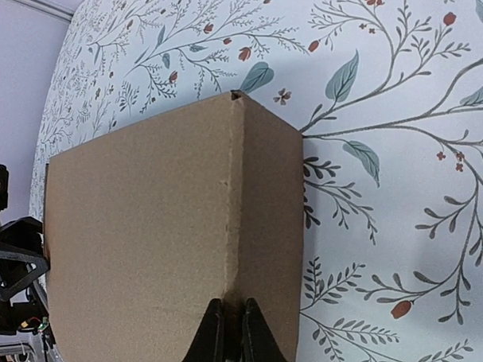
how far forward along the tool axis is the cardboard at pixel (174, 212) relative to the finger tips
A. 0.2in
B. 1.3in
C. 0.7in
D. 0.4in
B. 1.3in
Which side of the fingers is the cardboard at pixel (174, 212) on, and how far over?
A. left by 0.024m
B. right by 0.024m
A. left by 0.024m
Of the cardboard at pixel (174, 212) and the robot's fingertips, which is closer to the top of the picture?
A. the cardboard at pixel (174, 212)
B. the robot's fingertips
A. the cardboard at pixel (174, 212)
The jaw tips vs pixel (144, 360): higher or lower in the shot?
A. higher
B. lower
A. higher
